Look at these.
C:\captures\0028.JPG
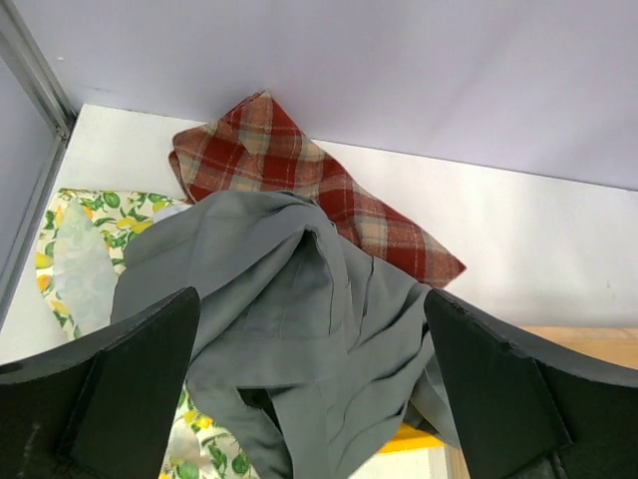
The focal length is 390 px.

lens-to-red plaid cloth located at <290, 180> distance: 585 millimetres
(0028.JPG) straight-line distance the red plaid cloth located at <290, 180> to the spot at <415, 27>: 260 millimetres
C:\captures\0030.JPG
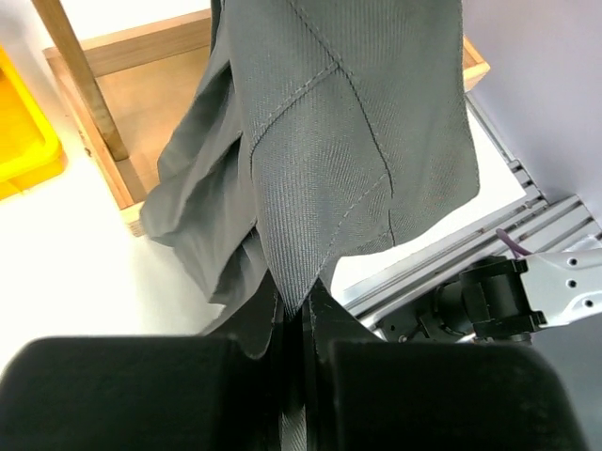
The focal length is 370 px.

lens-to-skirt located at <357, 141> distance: 118 millimetres
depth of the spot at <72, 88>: 408 millimetres
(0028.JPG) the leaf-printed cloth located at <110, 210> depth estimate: 471 millimetres
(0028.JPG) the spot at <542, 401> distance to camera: 74 millimetres
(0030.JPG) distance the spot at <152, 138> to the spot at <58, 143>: 108 millimetres
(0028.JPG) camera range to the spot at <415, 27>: 441 millimetres
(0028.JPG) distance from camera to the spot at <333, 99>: 550 millimetres
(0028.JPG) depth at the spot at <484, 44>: 458 millimetres
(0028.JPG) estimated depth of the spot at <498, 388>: 92 millimetres
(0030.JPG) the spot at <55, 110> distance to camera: 446 millimetres
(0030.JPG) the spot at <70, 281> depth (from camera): 389 millimetres
